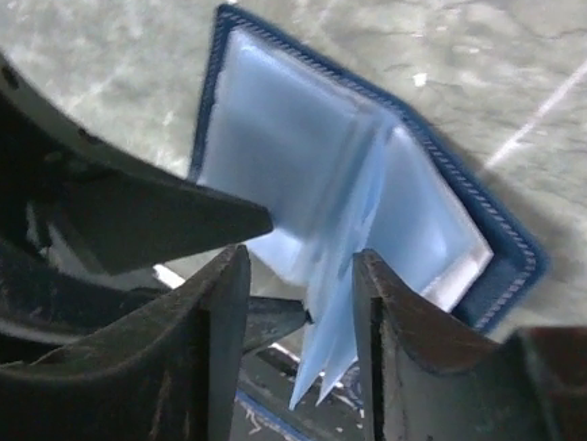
pixel (326, 80) camera distance: 19.6 cm
pixel (307, 2) camera depth: 18.8 cm
true distance pixel (259, 252) to pixel (326, 80): 9.1 cm
pixel (107, 318) depth value: 14.5 cm
pixel (49, 334) vs pixel (451, 183) closest: Pixel (49, 334)
distance camera to pixel (139, 10): 23.8 cm
depth reading for pixel (259, 252): 25.1 cm
